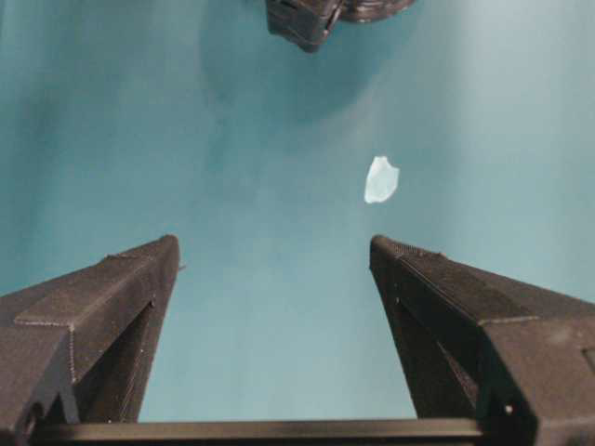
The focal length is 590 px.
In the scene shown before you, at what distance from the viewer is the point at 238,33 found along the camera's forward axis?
0.24 m

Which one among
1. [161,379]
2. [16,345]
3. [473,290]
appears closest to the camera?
[16,345]

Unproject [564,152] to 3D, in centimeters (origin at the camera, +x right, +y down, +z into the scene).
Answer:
(11.0, -2.6, 23.3)

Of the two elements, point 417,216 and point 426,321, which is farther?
point 417,216

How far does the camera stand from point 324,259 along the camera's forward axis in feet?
0.76

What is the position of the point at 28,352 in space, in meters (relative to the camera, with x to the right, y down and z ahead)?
(-0.038, 0.020, 0.088)

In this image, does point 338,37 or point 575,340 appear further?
point 338,37

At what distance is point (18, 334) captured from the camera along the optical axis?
0.09 m

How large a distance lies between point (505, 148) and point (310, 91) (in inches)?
3.16

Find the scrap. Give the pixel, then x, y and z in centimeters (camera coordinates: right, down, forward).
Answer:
(381,179), at (3.7, -1.6, 23.4)

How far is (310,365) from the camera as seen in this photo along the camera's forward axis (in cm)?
22.9

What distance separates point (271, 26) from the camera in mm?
197

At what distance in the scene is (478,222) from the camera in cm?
23.2

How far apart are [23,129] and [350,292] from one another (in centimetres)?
14.6

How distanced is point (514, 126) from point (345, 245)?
0.270 feet

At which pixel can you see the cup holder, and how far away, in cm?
[335, 14], 18.6 cm

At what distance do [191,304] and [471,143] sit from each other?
12.8cm

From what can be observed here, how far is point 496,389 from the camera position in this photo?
89 millimetres

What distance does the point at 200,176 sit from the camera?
235 mm
